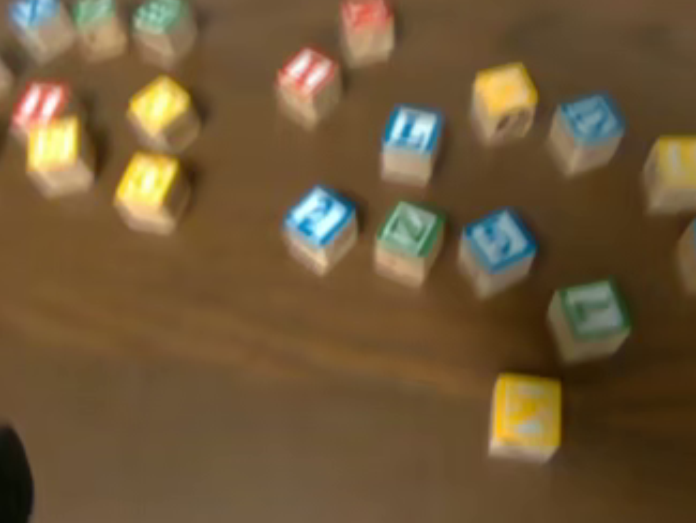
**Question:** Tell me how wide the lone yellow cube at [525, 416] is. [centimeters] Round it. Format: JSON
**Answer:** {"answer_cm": 3}

